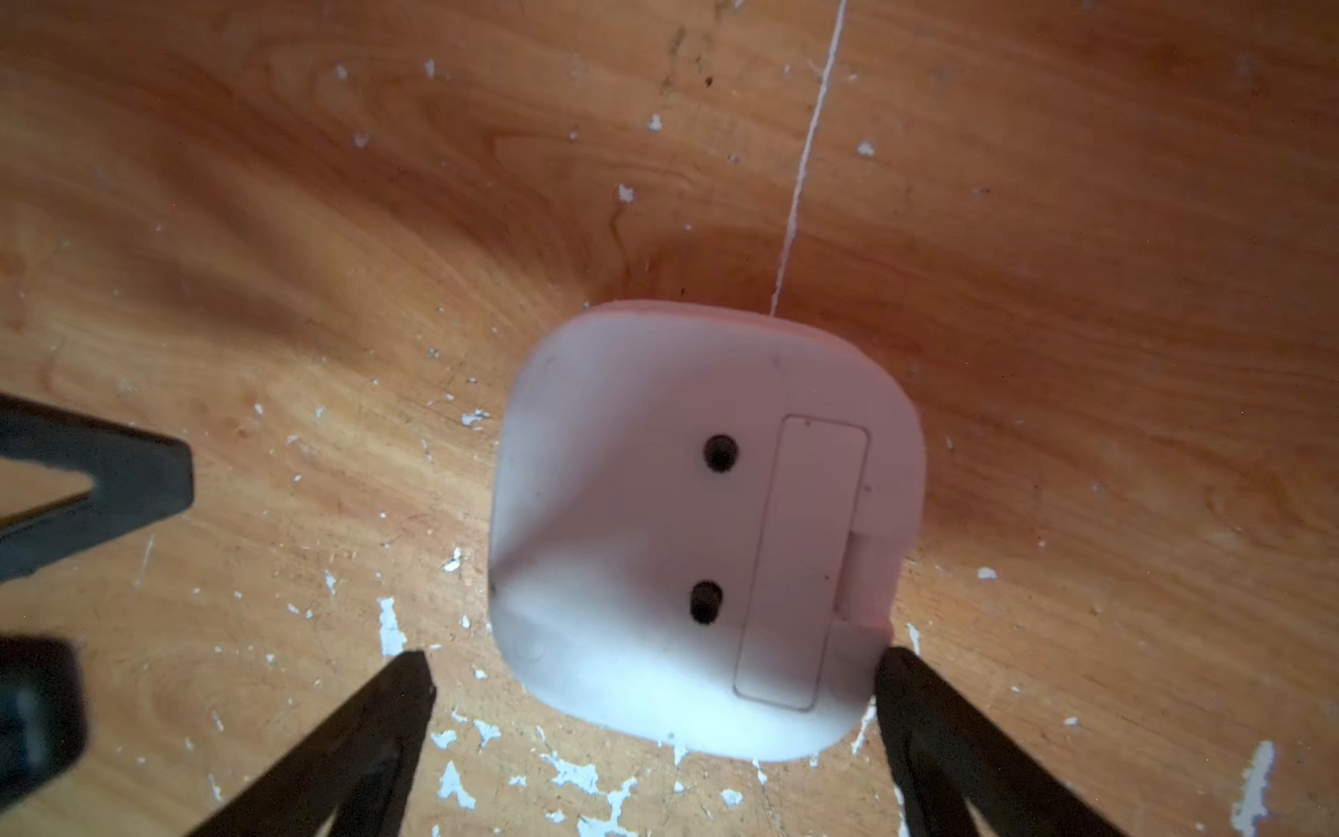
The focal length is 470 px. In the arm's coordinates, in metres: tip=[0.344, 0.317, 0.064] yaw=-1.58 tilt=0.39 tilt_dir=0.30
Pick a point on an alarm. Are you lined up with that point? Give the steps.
Alarm: pixel (688, 528)
Spot straight below the gripper: (661, 665)
Offset right in the picture ~ 0.005 m
Offset up in the picture ~ 0.028 m
Picture right, in the arm's axes = (cos(yaw), sin(yaw)) = (cos(-1.58), sin(-1.58)) = (-0.009, -1.000)
Picture up, in the arm's axes = (-sin(yaw), cos(yaw)) = (1.000, -0.009)
Move = offset right * picture right + offset up * picture up = 0.005 * (-0.009, -1.000) + 0.028 * (1.000, -0.009) = (0.028, -0.005) m
Goal = tip + move = (0.344, 0.317) + (0.028, -0.005) = (0.372, 0.312) m
Distance to move = sqrt(0.028**2 + (-0.005)**2) = 0.028 m
Lined up (within 0.02 m)? 0.028 >= 0.02, so no
